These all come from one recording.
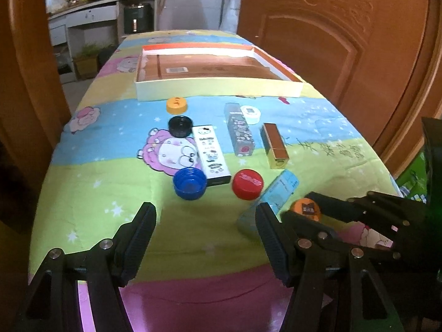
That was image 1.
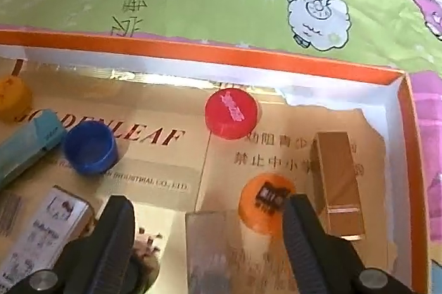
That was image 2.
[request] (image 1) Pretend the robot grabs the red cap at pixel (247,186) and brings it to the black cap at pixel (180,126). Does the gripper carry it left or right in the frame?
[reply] left
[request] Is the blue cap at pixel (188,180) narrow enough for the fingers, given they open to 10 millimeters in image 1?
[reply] no
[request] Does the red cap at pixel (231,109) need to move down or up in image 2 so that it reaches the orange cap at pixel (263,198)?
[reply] down
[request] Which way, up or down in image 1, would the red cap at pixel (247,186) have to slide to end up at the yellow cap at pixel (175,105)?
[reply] up
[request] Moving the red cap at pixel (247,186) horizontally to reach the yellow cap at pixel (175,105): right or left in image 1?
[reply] left
